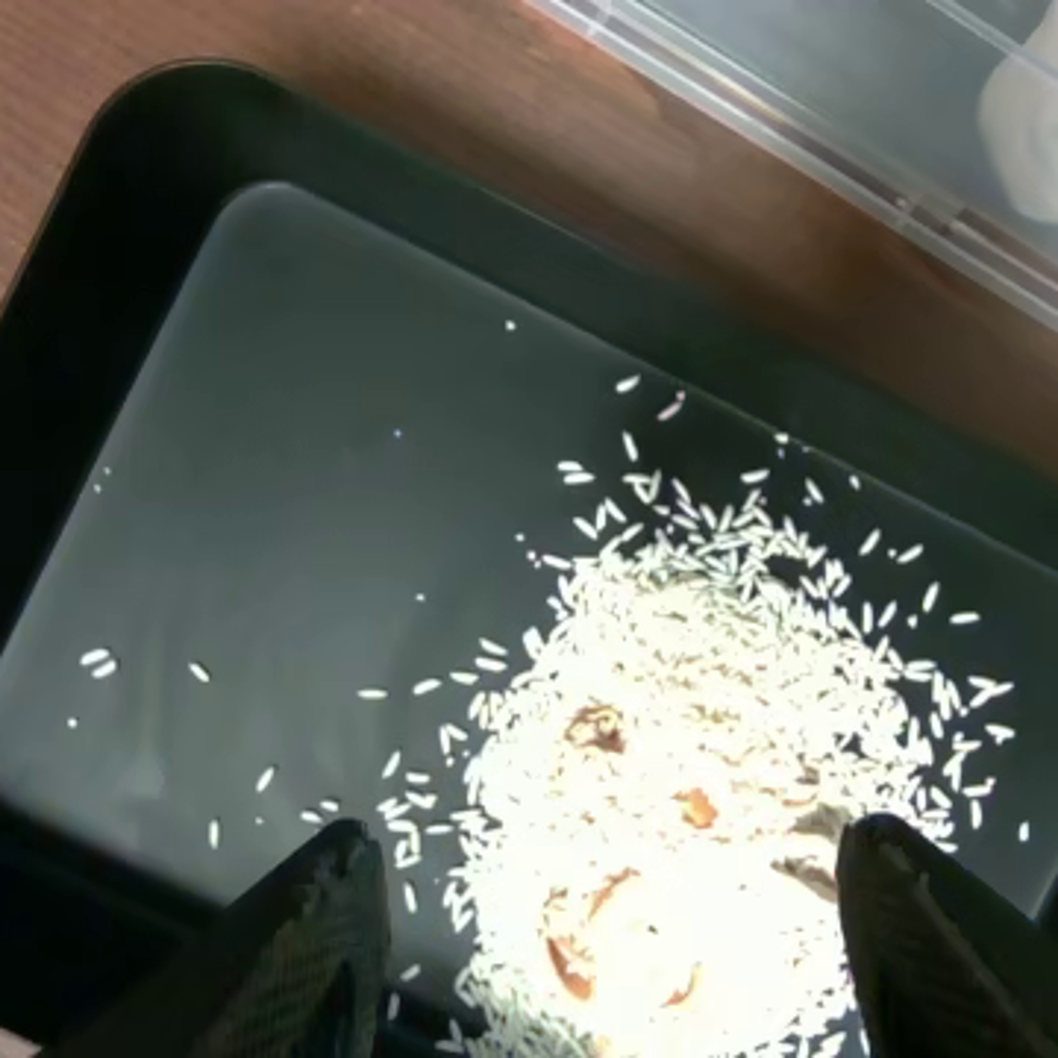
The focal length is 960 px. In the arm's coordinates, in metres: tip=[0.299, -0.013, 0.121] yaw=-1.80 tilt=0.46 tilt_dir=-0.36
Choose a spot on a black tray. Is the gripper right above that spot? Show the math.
Black tray: at (13, 915)
Going straight down, the gripper lands at: (562, 675)
Offset right in the picture ≈ -0.120 m
Offset up in the picture ≈ -0.054 m
Picture right, in the arm's axes = (cos(yaw), sin(yaw)) = (cos(-1.80), sin(-1.80)) = (-0.227, -0.974)
Picture up, in the arm's axes = (-sin(yaw), cos(yaw)) = (0.974, -0.227)
Move = offset right × picture right + offset up × picture up = -0.120 × (-0.227, -0.974) + (-0.054) × (0.974, -0.227) = (-0.025, 0.129) m
Target = tip + move = (0.299, -0.013) + (-0.025, 0.129) = (0.274, 0.116) m
Length of the move = √((-0.025)² + 0.129²) = 0.131 m
Lined up (within 0.02 m)? 0.131 ≥ 0.02, so no
